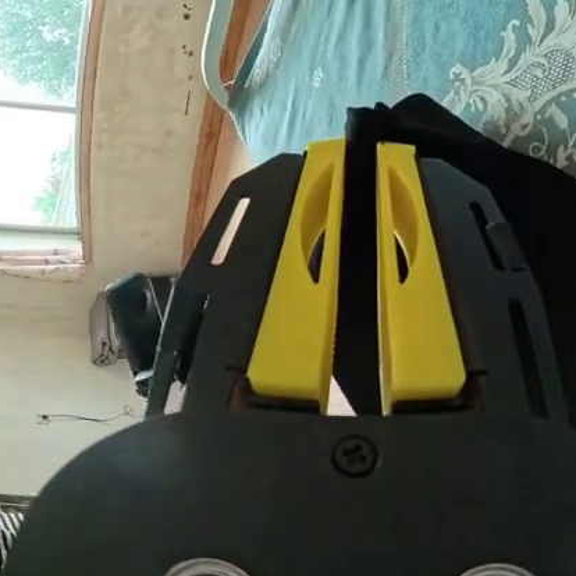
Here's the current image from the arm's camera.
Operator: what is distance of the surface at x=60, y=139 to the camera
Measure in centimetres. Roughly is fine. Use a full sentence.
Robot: From where the picture was taken, the surface at x=60, y=139 is about 323 centimetres away.
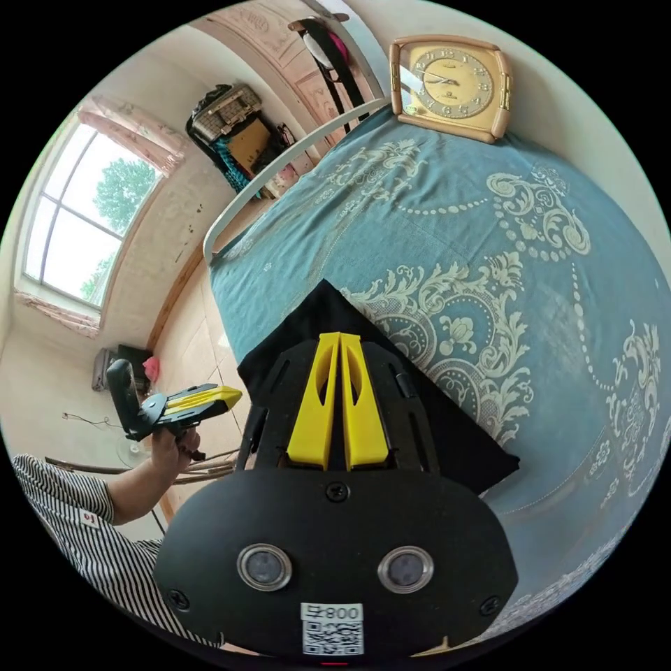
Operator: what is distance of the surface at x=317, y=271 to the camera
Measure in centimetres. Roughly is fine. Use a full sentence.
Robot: From where the picture was taken, the surface at x=317, y=271 is about 42 centimetres away.
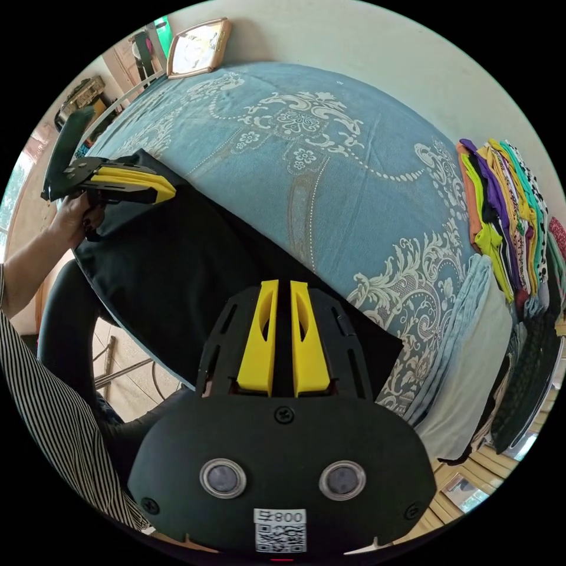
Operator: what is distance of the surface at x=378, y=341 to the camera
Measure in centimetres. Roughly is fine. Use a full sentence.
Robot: From where the picture was taken, the surface at x=378, y=341 is about 23 centimetres away.
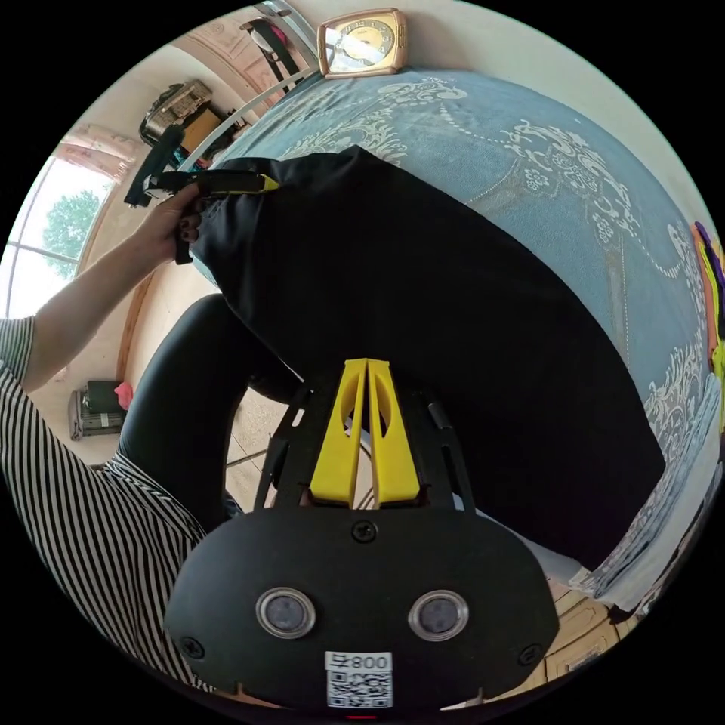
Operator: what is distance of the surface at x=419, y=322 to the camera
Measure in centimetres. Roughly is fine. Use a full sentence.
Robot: From where the picture was taken, the surface at x=419, y=322 is about 22 centimetres away.
